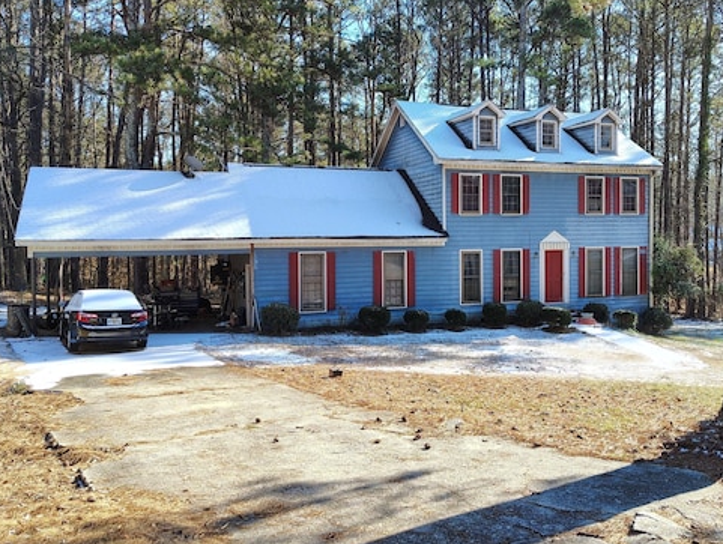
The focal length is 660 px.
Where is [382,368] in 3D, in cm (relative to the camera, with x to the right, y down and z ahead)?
(41, 183, 1252)

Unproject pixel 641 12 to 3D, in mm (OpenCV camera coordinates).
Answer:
(13557, -12576, 30811)

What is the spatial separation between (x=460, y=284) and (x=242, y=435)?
14.6m

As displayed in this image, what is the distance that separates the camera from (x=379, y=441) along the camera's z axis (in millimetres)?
6376

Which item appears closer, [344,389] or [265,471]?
[265,471]

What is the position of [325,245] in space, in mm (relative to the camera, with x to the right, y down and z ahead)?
(-1008, -752, 18697)

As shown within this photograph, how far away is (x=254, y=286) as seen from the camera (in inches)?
719

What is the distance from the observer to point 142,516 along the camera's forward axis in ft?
14.5

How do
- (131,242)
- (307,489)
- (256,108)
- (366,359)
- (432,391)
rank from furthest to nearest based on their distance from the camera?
(256,108)
(131,242)
(366,359)
(432,391)
(307,489)

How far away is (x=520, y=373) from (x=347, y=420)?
5892 mm

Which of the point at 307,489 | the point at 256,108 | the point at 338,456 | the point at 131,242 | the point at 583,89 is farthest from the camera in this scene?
the point at 583,89

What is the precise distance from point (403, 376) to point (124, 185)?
1165cm

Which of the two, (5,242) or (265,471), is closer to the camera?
(265,471)

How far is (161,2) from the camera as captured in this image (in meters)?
23.7

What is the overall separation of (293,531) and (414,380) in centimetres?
669

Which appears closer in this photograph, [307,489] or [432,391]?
[307,489]

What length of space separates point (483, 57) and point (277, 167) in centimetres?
1572

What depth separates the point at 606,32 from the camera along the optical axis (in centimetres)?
3269

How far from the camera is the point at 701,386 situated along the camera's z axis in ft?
34.4

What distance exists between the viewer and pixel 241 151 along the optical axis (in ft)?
86.2

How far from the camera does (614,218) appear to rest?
2210 cm

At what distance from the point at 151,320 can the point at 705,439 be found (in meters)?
15.1

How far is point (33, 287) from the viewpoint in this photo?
15677 millimetres
